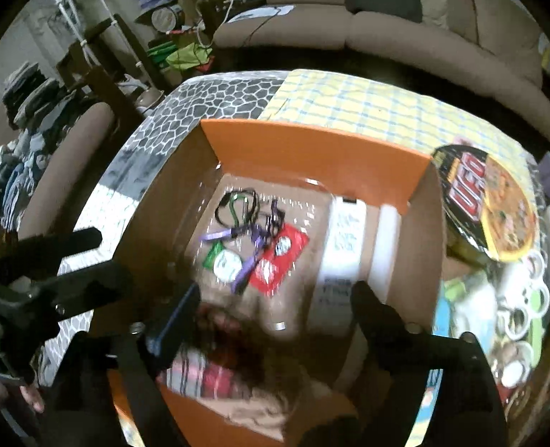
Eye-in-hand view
How far away does pixel column 118, row 198 sit from the point where this was shot (inches)? Just the number.
Answer:
13.1
How far away does pixel column 169, row 177 sit from the point where this was shot (inches)? Just the number.
Answer:
8.1
How far away does pixel column 88, row 256 sit from the point where this was shot (inches)? Just the number.
Answer:
11.6
